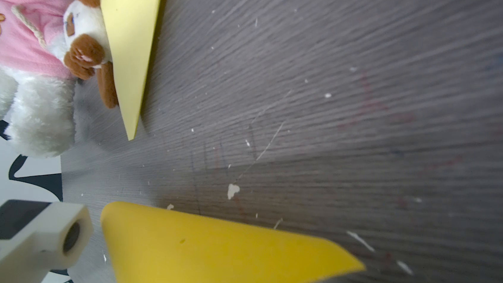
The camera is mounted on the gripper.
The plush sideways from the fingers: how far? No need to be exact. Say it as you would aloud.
left twenty-nine centimetres
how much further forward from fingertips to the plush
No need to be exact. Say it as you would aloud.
twenty-two centimetres
